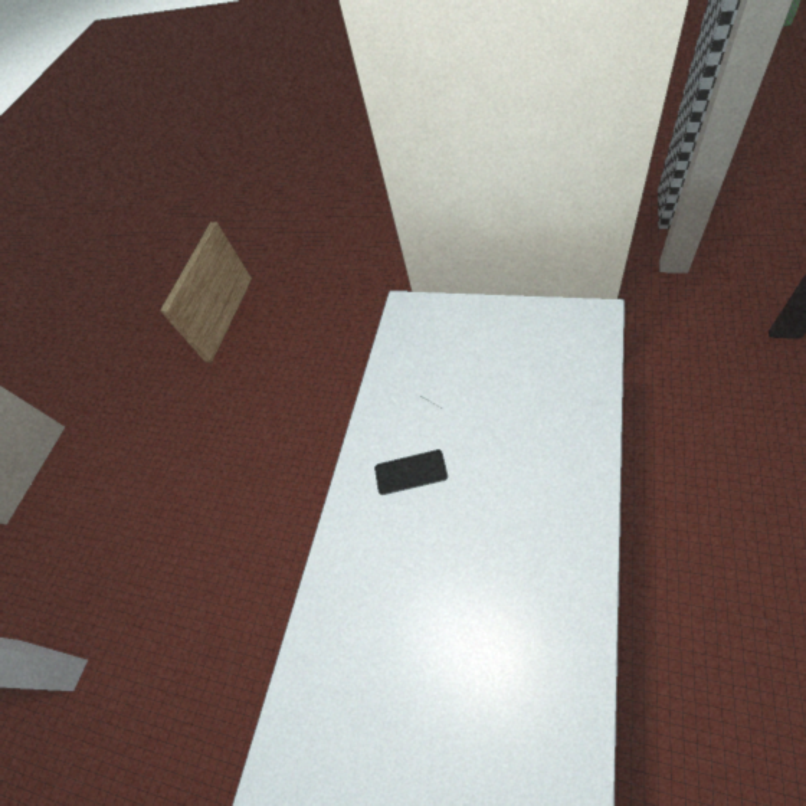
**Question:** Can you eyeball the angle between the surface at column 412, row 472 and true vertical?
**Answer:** About 90 degrees.

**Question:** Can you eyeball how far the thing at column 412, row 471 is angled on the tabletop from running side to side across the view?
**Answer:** About 10 degrees.

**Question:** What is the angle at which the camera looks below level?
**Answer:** About 57 degrees.

